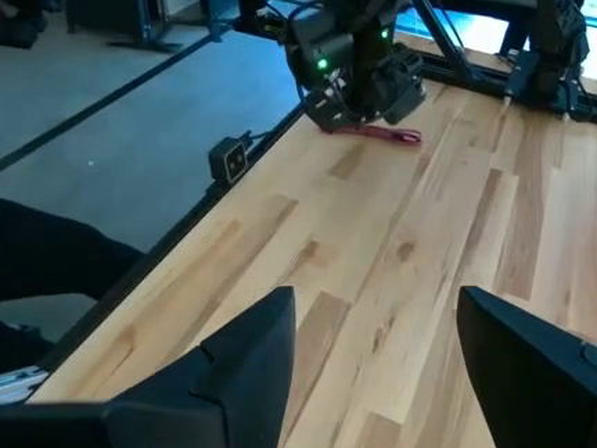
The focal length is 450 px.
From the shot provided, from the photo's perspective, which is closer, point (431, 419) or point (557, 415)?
point (557, 415)

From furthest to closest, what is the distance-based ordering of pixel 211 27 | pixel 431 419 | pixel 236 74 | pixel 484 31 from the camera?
pixel 211 27, pixel 236 74, pixel 484 31, pixel 431 419

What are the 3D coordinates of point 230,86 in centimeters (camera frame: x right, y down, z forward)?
(-36.6, -75.2, 250.9)

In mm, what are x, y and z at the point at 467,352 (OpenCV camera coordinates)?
(38, 29, 96)

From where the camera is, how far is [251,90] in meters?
2.474

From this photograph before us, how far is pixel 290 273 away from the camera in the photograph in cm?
52.3

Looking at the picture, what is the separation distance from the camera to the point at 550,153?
0.685 metres

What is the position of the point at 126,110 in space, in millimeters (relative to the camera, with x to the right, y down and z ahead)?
(-857, -571, 2344)

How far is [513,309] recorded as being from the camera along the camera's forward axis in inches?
3.33

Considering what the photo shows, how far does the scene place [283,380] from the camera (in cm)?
9.3

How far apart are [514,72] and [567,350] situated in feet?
2.926

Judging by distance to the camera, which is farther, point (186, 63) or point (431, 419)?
point (186, 63)

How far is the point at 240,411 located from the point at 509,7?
1196 millimetres

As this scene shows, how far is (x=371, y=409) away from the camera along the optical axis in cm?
40.9

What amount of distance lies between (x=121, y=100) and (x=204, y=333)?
2.231 m

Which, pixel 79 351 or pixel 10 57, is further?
pixel 10 57

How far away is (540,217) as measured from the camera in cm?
58.4

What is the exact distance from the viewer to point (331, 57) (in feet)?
1.668

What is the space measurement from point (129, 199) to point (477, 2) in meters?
1.455

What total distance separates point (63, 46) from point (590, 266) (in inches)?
122.46

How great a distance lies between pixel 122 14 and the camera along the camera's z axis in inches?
112.42

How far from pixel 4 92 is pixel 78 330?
8.149 ft

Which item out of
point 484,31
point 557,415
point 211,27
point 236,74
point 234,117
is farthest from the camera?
point 211,27
